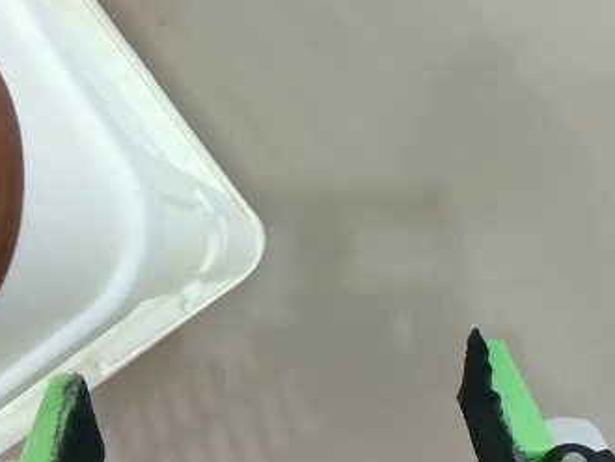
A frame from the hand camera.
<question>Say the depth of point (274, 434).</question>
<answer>24.5 cm.</answer>
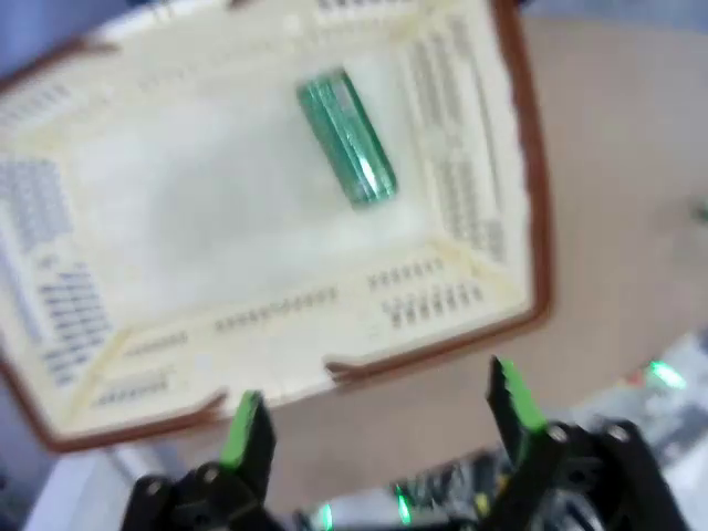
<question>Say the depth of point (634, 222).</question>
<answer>48.3 cm.</answer>
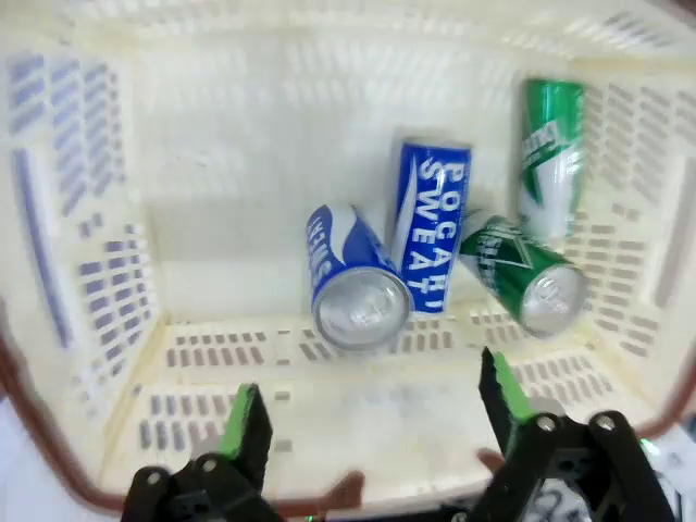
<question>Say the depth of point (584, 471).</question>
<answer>8.5 cm.</answer>
